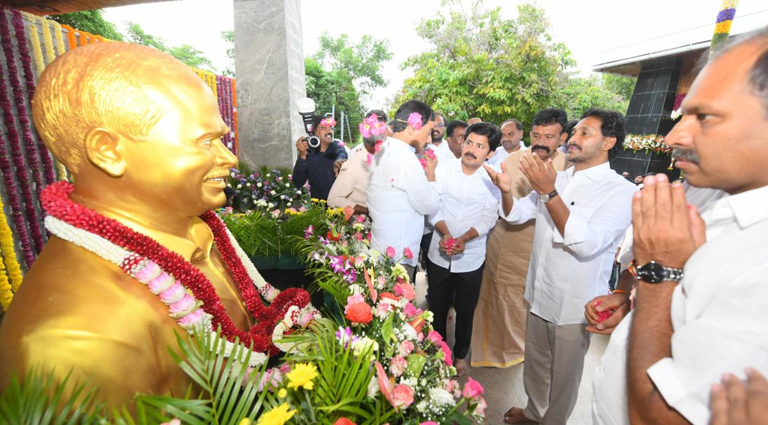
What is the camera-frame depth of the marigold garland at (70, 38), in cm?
380.3
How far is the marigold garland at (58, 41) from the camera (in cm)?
367.4
